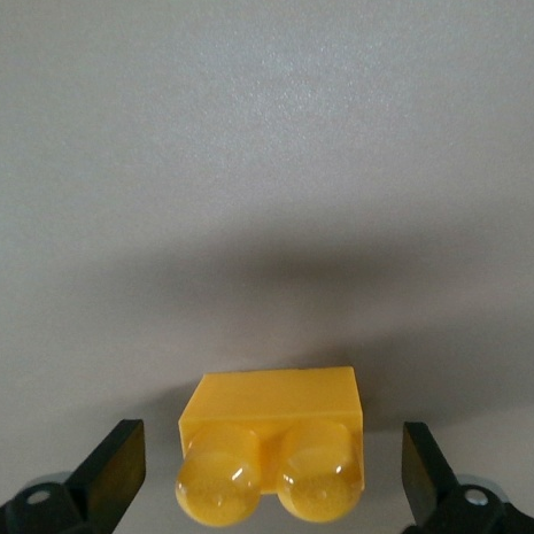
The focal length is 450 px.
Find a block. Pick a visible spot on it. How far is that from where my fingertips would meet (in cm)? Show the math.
Where the fingertips would meet: at (275, 432), depth ≈ 16.4 cm
Block: at (262, 432), depth ≈ 14.8 cm
Ahead = object depth - fingertip depth = 14.8 - 16.4 = -1.6 cm
Right of the fingertips ≈ -0.3 cm
Down from the fingertips ≈ -0.6 cm
Straight-line distance = √(ahead² + right² + down²) = √((-1.6)² + (-0.3)² + (-0.6)²) = 1.7 cm
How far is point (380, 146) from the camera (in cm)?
16.7
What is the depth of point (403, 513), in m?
0.196
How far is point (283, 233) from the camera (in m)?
0.173
